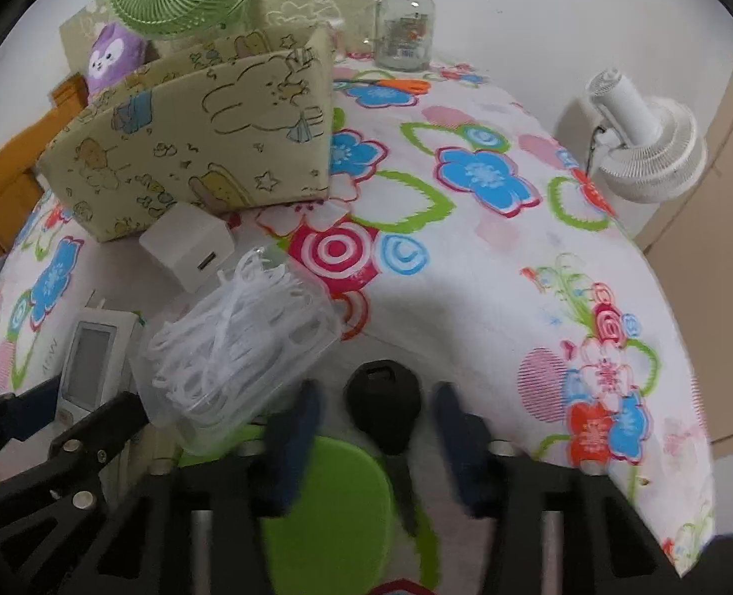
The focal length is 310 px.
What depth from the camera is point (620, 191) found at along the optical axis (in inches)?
17.09

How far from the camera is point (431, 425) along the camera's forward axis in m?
0.117

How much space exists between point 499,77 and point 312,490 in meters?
0.693

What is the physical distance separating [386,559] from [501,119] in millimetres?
369

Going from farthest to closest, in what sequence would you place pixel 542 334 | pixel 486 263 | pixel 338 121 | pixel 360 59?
pixel 360 59, pixel 338 121, pixel 486 263, pixel 542 334

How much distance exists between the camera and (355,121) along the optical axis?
0.246 meters

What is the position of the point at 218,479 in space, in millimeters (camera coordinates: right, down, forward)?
(-37, 45, 60)

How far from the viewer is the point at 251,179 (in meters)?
0.158

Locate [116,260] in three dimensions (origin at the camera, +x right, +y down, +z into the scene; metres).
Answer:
(-0.180, -0.029, 0.167)

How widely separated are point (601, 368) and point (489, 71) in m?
0.595

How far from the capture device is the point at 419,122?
24.7 cm

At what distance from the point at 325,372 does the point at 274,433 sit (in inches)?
1.99

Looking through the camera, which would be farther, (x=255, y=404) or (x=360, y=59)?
(x=360, y=59)

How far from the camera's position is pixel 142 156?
125 mm

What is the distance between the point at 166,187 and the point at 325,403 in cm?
15.5

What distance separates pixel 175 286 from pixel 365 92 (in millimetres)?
279

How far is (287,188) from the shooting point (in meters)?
0.168

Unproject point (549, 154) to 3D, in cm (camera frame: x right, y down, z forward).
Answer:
(17.4, -14.1, 23.4)

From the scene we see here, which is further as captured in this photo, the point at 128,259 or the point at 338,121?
the point at 338,121

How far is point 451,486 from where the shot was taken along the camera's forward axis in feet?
0.339

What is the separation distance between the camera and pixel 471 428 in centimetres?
7.3

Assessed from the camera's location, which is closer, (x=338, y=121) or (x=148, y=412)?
(x=148, y=412)

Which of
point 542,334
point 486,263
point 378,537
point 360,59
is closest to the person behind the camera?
point 378,537
